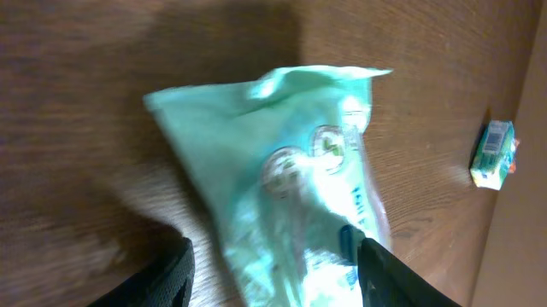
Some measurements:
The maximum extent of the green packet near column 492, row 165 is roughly 8.8 cm.
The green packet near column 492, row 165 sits 33.5 cm from the camera.
